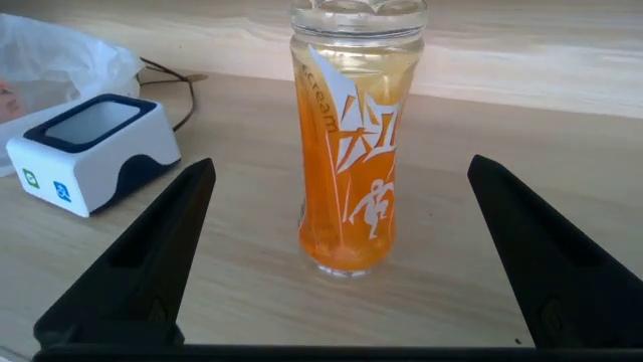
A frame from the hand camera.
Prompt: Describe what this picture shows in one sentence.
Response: A clear bottle with an orange lower part and white designs stands on a light wooden surface between two black gripper fingers, with a white and dark blue device and a plastic bag to the left.

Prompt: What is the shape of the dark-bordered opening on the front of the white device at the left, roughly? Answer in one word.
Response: Rectangular

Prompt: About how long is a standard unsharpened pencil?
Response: A standard unsharpened pencil is about 19 centimetres long.

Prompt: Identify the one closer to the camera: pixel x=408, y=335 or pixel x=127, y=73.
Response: Pixel x=408, y=335

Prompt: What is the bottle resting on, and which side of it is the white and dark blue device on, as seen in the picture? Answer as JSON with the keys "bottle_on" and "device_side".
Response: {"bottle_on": "wooden surface", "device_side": "left"}

